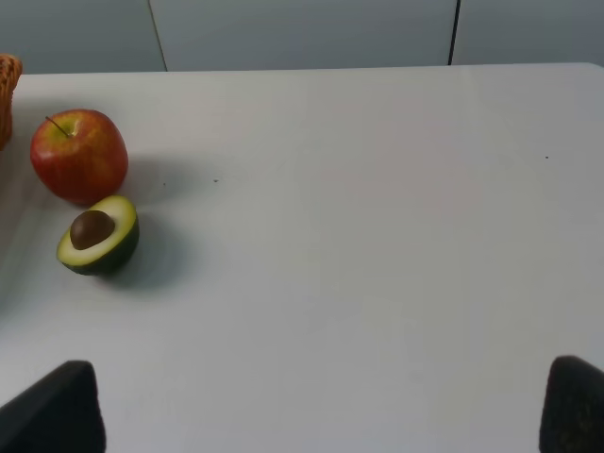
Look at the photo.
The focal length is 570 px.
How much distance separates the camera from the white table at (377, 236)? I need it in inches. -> 19.1
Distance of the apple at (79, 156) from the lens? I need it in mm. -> 490
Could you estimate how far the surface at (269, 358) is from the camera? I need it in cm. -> 41.2
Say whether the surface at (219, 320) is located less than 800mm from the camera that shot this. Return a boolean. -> true
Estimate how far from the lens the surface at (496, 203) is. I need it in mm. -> 504
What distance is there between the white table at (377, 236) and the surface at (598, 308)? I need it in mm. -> 174
